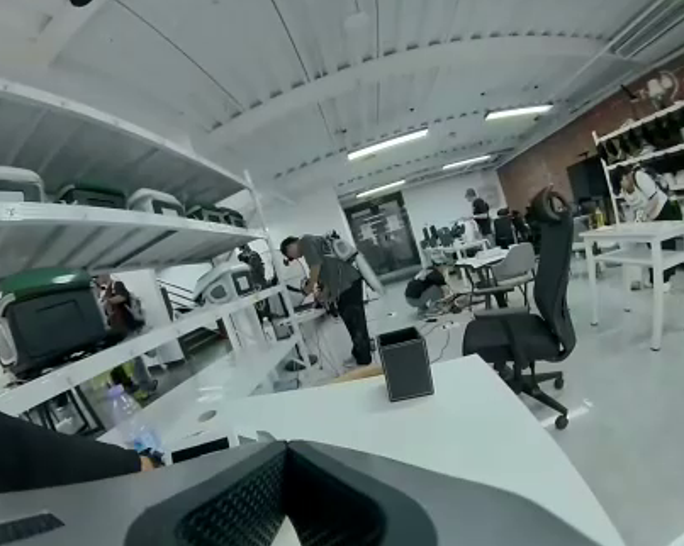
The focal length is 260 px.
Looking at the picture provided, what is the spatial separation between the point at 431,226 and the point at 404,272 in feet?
3.288

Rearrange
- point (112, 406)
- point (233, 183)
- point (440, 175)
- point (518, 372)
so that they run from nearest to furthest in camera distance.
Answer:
point (112, 406) < point (518, 372) < point (233, 183) < point (440, 175)

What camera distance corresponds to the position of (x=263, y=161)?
353.1 cm

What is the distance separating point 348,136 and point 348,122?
15.24 inches

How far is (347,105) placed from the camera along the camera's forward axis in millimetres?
2876

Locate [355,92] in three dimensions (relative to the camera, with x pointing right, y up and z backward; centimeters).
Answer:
(21.1, 200.2, -265.8)

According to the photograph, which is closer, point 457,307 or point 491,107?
point 457,307

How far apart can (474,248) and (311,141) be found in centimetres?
318.1

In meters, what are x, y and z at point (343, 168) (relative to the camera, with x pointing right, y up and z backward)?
(0.067, 1.921, -4.700)

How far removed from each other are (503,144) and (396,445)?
6257 mm

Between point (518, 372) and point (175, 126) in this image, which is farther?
point (175, 126)

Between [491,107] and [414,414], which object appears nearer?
[414,414]

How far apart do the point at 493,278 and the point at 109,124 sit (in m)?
3.017

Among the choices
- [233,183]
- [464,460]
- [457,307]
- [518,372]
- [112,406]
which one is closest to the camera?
[464,460]

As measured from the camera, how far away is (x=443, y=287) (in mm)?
3520

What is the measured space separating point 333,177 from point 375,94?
6.550 ft

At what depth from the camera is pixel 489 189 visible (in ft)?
16.102

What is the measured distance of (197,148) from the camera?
2173 mm

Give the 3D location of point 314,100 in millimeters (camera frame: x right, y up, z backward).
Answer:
(-205, 1687, -2330)

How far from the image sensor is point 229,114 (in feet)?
7.430

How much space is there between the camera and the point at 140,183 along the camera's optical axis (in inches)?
44.83

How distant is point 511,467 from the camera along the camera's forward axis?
24.9 centimetres

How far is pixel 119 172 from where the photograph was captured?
94.7 cm
